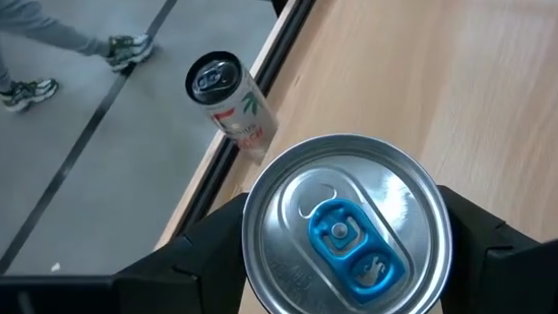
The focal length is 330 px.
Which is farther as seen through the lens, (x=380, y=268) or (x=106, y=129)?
(x=106, y=129)

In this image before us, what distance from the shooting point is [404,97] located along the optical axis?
24.1 centimetres

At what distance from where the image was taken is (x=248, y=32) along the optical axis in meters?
1.632

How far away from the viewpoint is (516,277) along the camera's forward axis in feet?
0.167

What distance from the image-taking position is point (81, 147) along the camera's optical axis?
164.5 cm

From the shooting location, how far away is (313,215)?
3.35 inches

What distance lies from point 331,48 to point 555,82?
0.525ft

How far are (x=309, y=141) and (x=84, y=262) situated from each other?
1619 millimetres

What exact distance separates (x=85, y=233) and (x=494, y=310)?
1686mm

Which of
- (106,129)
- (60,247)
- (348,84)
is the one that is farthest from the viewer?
(106,129)

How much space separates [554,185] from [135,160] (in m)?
1.570

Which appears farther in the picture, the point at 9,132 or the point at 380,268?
the point at 9,132

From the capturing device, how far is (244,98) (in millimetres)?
289

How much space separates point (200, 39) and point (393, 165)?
1782 millimetres

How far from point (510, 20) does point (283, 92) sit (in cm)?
26.7

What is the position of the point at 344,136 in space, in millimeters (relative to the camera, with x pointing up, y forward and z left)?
(6, 93, -19)

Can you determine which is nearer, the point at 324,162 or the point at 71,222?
the point at 324,162

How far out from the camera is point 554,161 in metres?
0.198

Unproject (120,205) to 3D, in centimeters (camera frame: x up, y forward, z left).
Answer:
(-21.4, 146.4, 69.5)

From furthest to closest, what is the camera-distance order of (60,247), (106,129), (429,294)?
(106,129), (60,247), (429,294)

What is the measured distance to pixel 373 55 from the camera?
0.853 feet

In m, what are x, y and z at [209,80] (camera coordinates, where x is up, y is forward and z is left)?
(0.067, 0.288, 0.060)

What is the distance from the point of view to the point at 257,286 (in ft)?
0.267
